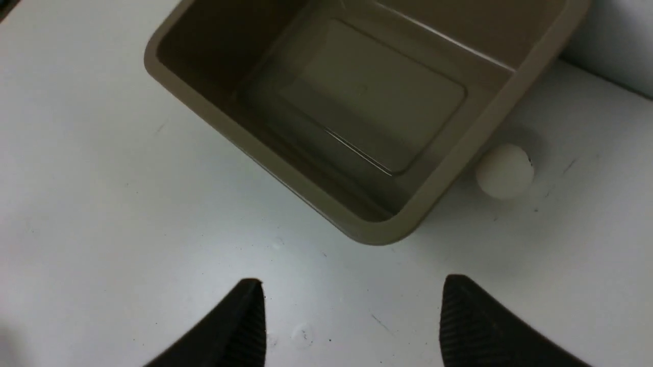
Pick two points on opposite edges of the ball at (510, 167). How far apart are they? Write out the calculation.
Real size ≈ 4.1 cm
Edge pixels: (482, 191), (527, 154)
Apparent size = √((527 - 482)² + (191 - 154)²) = 58 px
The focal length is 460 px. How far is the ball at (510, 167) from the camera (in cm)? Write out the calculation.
Depth = focal length × real size / apparent size = 460 × 4.1 / 58 = 32.5 cm
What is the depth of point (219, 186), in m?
0.457
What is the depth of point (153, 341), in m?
0.420
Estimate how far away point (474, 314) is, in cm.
9.3
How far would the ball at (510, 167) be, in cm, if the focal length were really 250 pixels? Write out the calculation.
Depth = focal length × real size / apparent size = 250 × 4.1 / 58 = 17.7 cm
